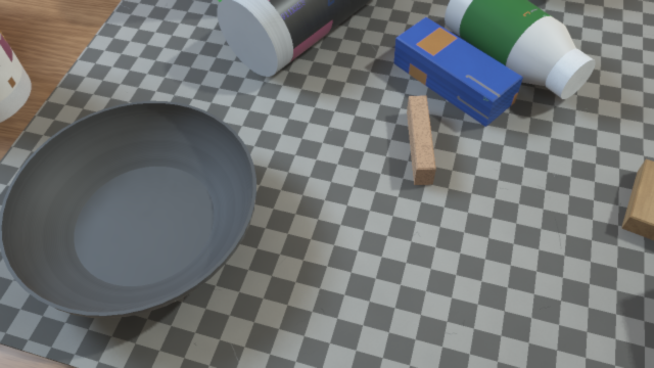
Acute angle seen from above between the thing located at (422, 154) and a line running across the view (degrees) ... 90°
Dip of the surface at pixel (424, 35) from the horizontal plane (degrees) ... 0°
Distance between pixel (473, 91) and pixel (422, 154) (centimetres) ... 6 cm
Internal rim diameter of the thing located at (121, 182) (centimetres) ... 14 cm
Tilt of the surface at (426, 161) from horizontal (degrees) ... 0°
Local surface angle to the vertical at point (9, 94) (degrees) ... 1°
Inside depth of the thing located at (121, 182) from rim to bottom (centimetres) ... 3 cm
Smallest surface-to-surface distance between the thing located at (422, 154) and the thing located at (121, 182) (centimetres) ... 10 cm
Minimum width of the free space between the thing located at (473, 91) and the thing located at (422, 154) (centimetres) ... 2 cm
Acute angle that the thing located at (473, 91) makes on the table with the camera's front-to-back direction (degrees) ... 40°
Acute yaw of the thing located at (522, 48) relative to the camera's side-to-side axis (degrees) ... 53°
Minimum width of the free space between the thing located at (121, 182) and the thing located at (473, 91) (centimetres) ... 14 cm
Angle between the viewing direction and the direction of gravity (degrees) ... 35°
